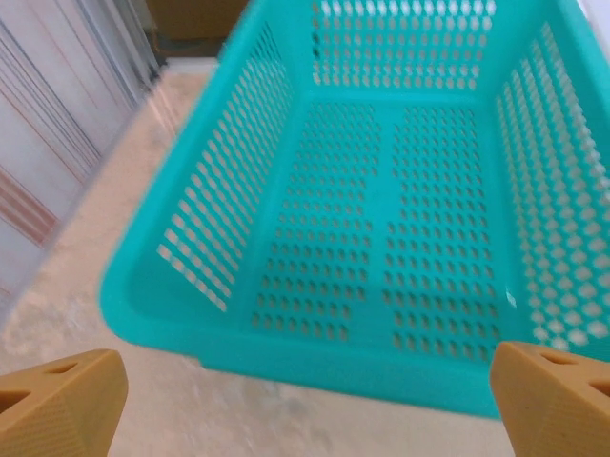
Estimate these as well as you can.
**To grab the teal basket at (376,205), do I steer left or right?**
right

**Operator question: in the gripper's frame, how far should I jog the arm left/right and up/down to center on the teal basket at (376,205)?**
61 millimetres to the right; 50 millimetres down

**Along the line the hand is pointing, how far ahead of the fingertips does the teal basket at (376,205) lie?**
around 221 millimetres

